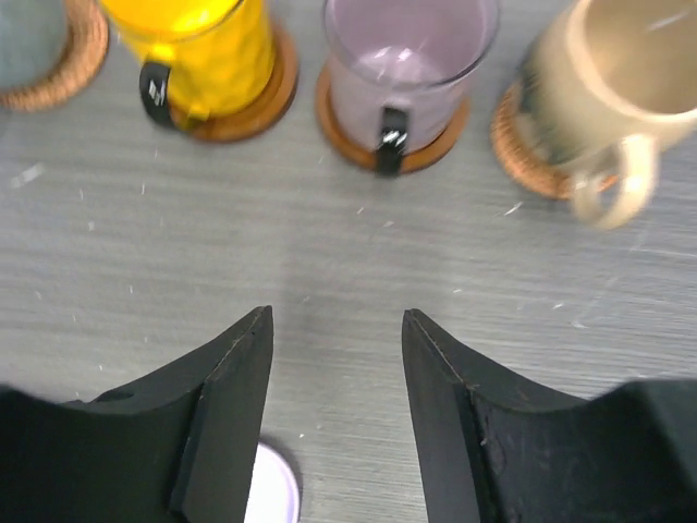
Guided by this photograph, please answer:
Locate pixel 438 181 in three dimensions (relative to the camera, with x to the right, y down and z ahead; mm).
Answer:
(68, -60, 303)

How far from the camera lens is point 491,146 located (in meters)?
0.308

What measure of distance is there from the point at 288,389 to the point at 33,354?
16.8 centimetres

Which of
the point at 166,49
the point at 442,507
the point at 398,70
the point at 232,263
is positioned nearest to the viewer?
the point at 442,507

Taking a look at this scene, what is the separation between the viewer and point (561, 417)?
4.3 cm

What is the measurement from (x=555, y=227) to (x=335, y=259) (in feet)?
0.510

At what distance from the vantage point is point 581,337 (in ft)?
0.929

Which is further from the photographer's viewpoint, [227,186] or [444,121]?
[227,186]

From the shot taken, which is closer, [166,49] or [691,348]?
[166,49]

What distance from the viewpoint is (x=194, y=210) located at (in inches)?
11.65

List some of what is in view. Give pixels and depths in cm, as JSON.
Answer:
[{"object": "mauve cup", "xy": [362, 96], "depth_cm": 23.3}, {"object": "yellow cup", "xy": [216, 63], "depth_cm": 24.1}, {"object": "tan cup", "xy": [569, 100], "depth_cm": 22.6}]

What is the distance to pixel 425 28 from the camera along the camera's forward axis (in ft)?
0.822

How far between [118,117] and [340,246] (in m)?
0.188

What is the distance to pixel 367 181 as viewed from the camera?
30.2 cm

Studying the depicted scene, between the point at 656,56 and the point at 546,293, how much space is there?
0.154 meters

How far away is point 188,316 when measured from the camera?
282 mm

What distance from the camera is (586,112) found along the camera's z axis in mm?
222

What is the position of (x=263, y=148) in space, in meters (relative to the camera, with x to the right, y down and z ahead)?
(-0.057, -0.084, 0.305)
